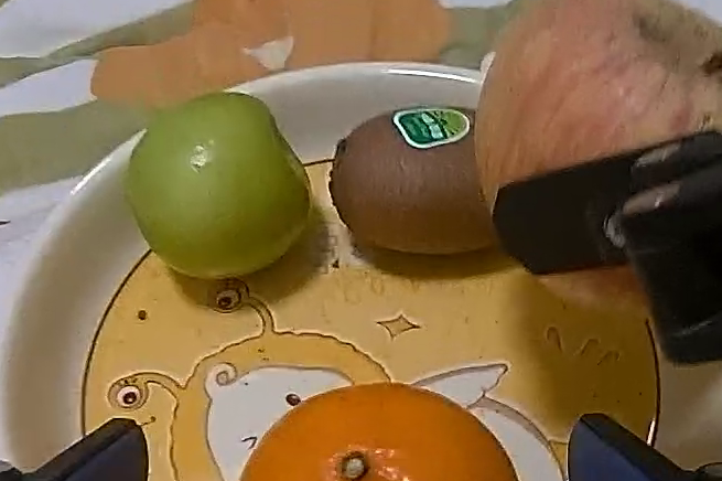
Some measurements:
width of the green apple at 216,182 ... 48 mm
the kiwi at 406,192 z-depth ... 226 mm
depth to the green apple at 216,182 ... 220 mm
